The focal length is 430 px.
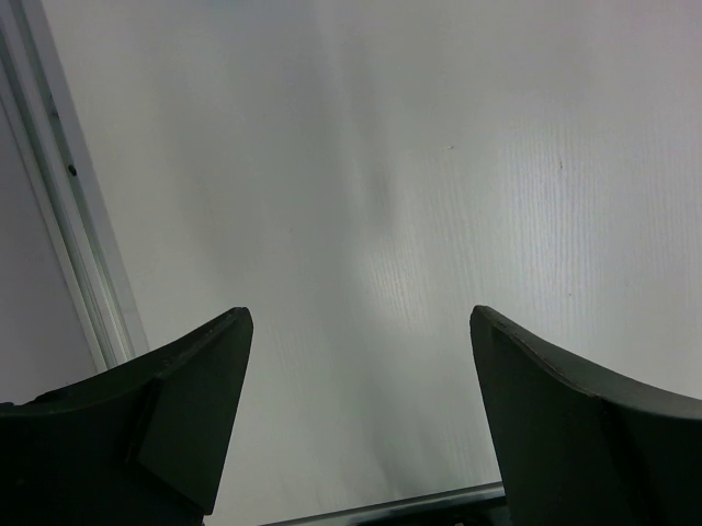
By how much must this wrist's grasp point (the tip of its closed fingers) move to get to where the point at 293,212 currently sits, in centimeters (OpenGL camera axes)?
(-4.9, 5.9, -17.9)

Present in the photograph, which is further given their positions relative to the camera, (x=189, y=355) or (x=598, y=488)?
(x=189, y=355)

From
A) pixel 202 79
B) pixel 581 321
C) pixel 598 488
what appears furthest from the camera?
pixel 581 321

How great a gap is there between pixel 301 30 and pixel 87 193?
20.5 centimetres

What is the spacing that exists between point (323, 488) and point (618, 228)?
1.094 feet

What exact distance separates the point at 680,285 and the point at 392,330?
24.1 cm

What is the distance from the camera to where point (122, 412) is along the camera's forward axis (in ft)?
0.23

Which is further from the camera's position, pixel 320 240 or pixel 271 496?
pixel 271 496

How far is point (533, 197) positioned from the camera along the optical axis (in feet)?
1.08

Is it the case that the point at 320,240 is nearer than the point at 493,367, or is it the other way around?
the point at 493,367

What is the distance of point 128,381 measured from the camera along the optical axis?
8.3cm

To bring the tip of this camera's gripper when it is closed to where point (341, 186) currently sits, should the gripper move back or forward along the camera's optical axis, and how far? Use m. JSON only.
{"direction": "forward", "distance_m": 0.176}

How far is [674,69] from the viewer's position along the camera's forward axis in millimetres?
313

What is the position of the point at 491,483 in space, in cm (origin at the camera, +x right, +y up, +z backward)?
(12.3, -20.0, -38.7)

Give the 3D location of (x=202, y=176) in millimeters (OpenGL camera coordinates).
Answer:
(-116, 65, -321)

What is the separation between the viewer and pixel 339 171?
1.059 ft

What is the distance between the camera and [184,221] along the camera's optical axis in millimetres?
328

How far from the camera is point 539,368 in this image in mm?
91

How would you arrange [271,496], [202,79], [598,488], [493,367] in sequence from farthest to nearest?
[271,496]
[202,79]
[493,367]
[598,488]

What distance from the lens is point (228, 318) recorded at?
130 millimetres

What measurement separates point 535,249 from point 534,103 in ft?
0.36

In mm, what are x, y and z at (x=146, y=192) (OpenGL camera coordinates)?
(-159, 54, -323)

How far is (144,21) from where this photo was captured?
29.7cm

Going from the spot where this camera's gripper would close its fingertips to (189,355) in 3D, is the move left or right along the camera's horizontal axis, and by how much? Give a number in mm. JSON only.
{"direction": "left", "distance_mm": 40}

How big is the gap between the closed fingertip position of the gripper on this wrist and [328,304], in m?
0.20

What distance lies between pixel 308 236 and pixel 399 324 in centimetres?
10.3

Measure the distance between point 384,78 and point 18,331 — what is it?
337 millimetres
